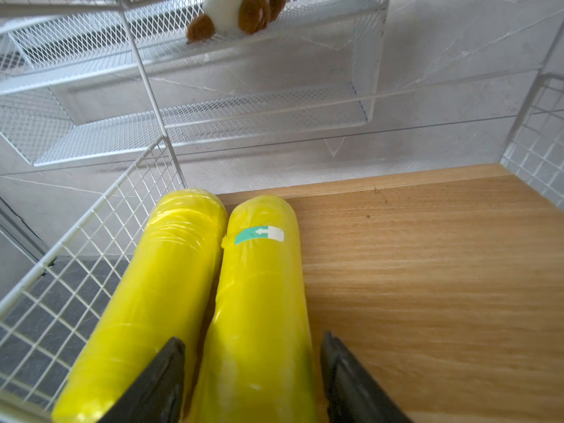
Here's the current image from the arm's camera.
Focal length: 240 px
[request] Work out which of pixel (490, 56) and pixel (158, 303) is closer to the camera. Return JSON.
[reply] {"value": "pixel (158, 303)"}
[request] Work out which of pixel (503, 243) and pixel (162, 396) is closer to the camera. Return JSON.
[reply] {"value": "pixel (162, 396)"}
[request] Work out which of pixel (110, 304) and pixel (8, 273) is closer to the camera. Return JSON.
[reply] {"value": "pixel (110, 304)"}
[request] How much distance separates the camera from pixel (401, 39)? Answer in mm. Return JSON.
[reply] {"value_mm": 298}
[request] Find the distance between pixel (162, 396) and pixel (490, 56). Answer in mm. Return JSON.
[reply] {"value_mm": 430}
